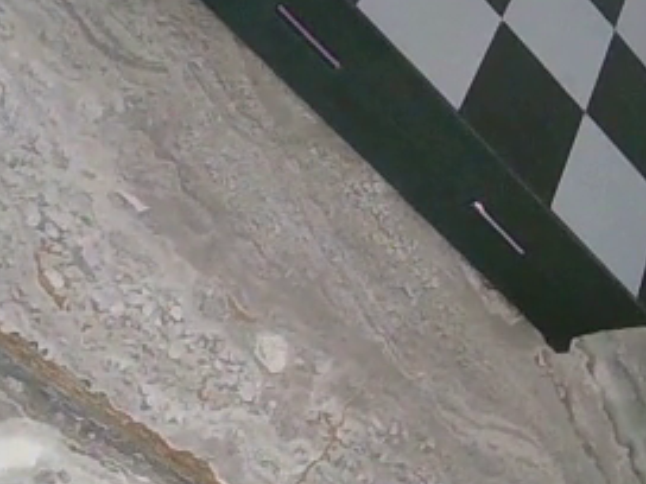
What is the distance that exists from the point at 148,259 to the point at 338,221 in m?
0.063

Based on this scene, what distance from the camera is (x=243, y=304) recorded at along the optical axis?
0.240m

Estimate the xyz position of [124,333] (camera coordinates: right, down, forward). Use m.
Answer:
(-0.047, 0.021, 0.218)

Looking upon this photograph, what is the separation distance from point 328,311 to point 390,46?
0.074 metres

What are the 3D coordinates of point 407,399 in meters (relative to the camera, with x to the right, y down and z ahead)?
(0.023, 0.044, 0.268)

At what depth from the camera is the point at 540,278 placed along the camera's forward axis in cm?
28.5

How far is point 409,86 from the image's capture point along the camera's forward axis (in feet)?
0.797

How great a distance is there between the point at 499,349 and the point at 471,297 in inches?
0.74

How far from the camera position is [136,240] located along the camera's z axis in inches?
8.87

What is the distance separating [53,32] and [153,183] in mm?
45

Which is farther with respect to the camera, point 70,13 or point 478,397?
point 478,397

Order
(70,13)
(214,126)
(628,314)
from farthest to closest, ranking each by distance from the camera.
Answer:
1. (628,314)
2. (214,126)
3. (70,13)

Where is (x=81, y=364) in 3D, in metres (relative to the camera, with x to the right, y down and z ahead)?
(-0.055, 0.028, 0.210)

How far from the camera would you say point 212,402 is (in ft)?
0.750

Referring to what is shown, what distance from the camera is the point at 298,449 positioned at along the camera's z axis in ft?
0.792

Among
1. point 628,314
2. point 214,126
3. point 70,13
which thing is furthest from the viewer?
point 628,314

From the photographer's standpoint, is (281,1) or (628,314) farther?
(628,314)

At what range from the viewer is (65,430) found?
204mm

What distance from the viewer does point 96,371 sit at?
0.212 metres

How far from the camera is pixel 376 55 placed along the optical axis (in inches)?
9.45

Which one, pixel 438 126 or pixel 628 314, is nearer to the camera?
pixel 438 126

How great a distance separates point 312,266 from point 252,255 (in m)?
0.020

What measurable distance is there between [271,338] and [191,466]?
1.58 inches
